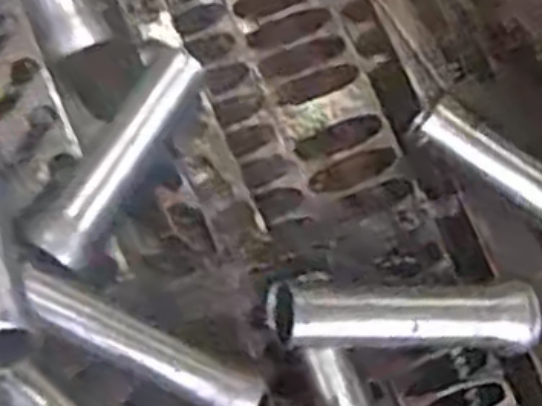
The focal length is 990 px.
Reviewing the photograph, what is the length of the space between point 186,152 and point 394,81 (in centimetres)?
17.8

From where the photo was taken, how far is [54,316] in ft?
2.227

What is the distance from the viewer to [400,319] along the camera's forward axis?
2.292 ft

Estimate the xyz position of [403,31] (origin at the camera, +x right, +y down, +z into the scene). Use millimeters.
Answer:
(107, -140, 818)

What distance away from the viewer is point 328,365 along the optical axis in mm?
720

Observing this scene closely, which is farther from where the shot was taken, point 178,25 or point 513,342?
point 178,25

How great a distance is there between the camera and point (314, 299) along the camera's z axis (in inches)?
26.97

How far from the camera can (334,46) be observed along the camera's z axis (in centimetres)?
80.9

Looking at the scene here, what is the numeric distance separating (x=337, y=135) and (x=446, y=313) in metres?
0.172

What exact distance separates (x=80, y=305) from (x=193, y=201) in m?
0.135

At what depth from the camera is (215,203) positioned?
30.51 inches

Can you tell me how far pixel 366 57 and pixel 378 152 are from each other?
79 mm

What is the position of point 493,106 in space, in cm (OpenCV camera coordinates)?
(17.9, -7.9, 82.5)

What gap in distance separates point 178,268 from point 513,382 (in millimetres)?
269

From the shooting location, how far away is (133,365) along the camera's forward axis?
2.287ft

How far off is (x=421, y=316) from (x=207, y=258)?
0.547 ft

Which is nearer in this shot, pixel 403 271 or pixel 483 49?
pixel 403 271

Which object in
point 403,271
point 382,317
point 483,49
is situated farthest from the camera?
point 483,49

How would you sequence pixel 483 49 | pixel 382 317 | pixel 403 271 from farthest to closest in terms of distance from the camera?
pixel 483 49 → pixel 403 271 → pixel 382 317

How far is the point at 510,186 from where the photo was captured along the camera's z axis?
2.489 ft

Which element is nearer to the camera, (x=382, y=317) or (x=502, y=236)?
(x=382, y=317)

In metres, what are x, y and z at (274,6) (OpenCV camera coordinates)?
(0.002, -0.161, 0.816)

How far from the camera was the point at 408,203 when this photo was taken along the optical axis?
2.569 ft
